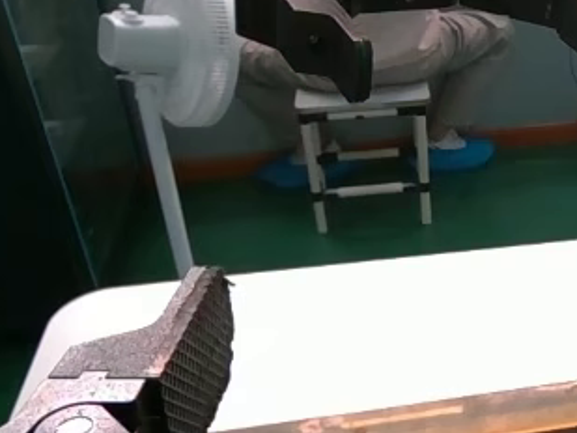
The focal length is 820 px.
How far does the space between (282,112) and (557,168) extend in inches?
35.45

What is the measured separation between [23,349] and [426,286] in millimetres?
1643

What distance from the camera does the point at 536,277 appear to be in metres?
0.75

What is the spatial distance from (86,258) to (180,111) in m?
0.50

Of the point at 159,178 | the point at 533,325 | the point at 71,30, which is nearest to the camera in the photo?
the point at 533,325

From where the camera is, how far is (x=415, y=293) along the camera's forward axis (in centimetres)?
75.3

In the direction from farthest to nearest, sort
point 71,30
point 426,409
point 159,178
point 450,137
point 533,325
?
point 450,137, point 71,30, point 159,178, point 533,325, point 426,409

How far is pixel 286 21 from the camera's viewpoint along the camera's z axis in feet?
0.92

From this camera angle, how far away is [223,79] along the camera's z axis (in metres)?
1.70

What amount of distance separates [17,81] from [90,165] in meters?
0.45

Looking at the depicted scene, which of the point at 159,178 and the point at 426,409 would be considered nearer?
the point at 426,409

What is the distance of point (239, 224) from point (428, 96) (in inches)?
27.13

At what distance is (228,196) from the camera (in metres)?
2.65

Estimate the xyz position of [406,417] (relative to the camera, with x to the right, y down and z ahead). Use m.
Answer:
(0.086, 0.146, 0.582)

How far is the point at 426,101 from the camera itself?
226.4 centimetres

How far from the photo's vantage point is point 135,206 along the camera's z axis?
263.1 centimetres

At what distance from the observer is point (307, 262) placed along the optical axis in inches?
90.09

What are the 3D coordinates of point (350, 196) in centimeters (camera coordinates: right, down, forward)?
(20.0, -6.1, 256.1)

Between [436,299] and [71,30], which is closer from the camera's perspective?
[436,299]

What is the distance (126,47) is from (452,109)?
1141 mm

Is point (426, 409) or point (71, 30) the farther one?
point (71, 30)

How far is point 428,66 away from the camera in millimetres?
2194

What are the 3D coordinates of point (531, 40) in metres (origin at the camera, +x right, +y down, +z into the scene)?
(0.774, -0.566, 2.529)
